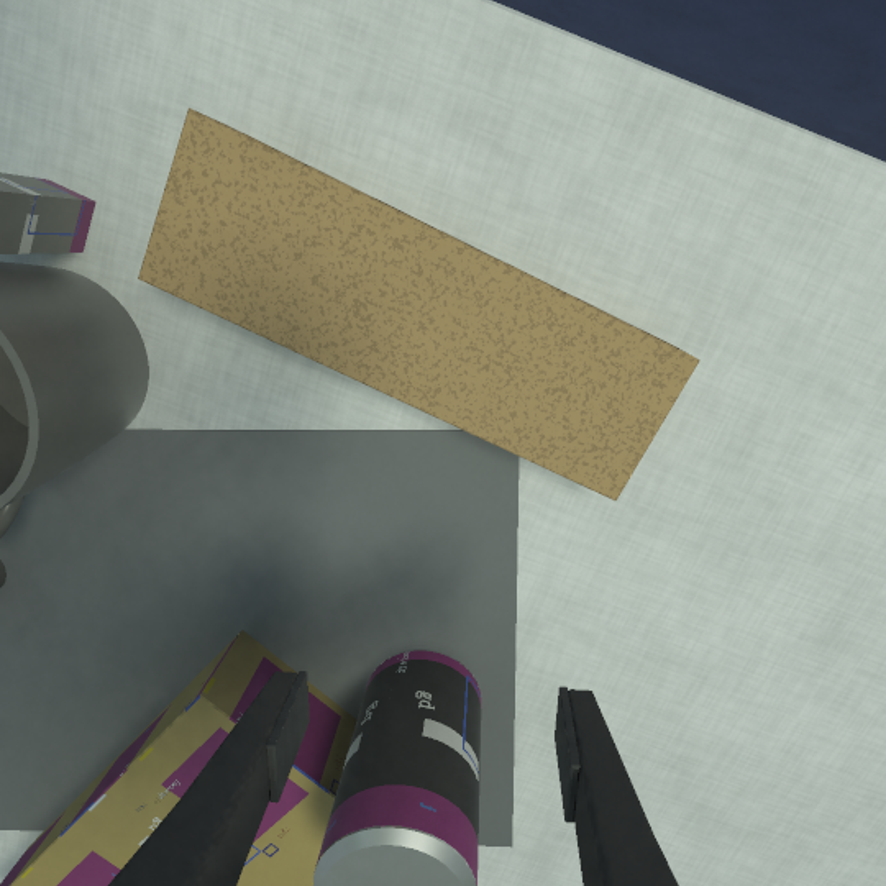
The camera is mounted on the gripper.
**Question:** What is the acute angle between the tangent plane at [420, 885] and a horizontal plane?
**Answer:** 0 degrees

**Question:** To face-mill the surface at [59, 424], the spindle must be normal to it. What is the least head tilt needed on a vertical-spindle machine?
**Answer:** 89 degrees

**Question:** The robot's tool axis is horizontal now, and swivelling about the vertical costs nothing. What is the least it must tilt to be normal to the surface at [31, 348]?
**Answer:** 1 degree

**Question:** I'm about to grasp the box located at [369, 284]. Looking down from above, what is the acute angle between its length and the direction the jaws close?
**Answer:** 23 degrees

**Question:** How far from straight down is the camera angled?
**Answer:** 18 degrees

